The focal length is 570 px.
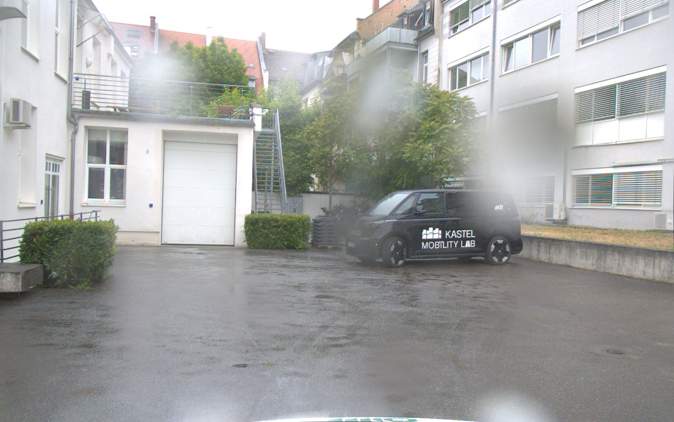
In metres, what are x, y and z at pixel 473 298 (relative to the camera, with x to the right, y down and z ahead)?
(2.13, 1.41, 9.26)

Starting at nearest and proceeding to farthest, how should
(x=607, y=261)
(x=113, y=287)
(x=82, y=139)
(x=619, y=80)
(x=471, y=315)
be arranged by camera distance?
1. (x=471, y=315)
2. (x=113, y=287)
3. (x=607, y=261)
4. (x=82, y=139)
5. (x=619, y=80)

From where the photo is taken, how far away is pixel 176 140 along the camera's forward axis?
63.3 ft

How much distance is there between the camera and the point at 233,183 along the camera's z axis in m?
19.7

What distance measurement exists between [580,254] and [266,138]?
16148 mm

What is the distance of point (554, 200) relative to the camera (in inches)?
898

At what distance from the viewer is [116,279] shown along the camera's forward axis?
9.17m

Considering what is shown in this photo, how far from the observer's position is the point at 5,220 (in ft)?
41.4

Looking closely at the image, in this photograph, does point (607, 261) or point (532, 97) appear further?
point (532, 97)

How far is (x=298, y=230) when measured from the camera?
17492 mm

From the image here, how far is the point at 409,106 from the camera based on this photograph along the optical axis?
30296 millimetres

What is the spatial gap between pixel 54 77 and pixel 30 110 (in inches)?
142

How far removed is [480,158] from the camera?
80.7 ft

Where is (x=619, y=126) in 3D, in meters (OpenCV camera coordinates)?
(10.00, -2.81, 20.49)

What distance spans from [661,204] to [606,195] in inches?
210

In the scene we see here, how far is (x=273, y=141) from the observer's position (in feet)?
99.1

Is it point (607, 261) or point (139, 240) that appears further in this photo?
point (139, 240)

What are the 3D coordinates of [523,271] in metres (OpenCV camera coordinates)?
(4.10, 1.38, 12.87)

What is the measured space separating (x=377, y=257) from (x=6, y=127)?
8.83 m

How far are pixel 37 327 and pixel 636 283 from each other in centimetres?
1088

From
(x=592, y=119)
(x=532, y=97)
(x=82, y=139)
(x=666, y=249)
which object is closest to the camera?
(x=666, y=249)

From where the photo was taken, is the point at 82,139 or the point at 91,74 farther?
the point at 91,74

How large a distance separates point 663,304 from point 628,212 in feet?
39.2
